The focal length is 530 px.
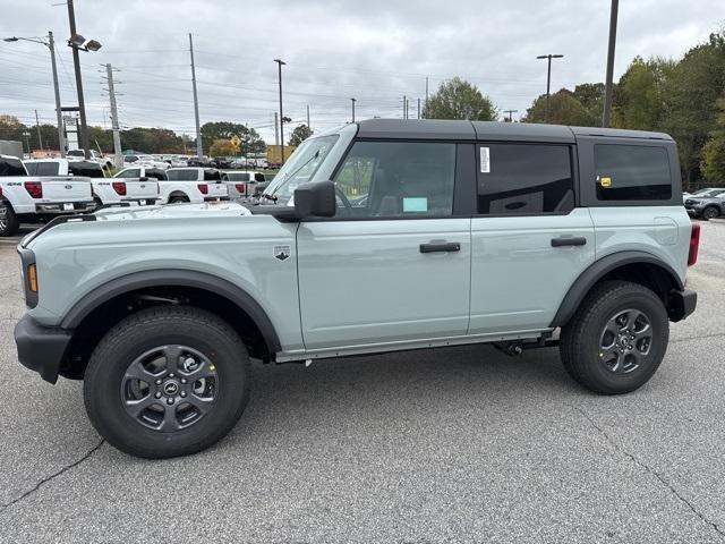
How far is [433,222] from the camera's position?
3.29 metres

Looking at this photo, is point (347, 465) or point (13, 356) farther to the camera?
point (13, 356)

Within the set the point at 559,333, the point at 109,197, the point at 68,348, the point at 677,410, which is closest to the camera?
the point at 68,348

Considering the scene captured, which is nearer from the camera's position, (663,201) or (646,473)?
(646,473)

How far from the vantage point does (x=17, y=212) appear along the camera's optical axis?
11.8m

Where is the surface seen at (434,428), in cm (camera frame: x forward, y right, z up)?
(336, 46, -99)

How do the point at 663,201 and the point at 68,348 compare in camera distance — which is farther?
the point at 663,201

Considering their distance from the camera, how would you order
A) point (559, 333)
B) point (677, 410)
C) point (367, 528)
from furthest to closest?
point (559, 333), point (677, 410), point (367, 528)

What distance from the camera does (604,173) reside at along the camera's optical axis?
369 cm

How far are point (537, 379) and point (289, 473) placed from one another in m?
2.22

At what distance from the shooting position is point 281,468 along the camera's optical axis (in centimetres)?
291

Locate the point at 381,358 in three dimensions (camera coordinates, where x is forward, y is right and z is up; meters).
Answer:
(4.66, 0.16, -0.76)

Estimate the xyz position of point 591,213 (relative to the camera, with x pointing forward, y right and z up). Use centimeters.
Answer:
(363, 157, 40)

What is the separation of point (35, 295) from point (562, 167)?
3.29m

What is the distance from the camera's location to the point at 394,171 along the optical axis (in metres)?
3.30

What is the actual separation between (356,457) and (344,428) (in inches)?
14.0

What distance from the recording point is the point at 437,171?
3361 mm

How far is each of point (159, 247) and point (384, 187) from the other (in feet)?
4.47

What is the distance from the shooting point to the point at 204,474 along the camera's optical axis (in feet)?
9.36

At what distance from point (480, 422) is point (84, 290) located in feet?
8.14

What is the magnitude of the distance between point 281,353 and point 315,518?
1.01m

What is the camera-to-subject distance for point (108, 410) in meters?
2.83

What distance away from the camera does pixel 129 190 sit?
17219 millimetres
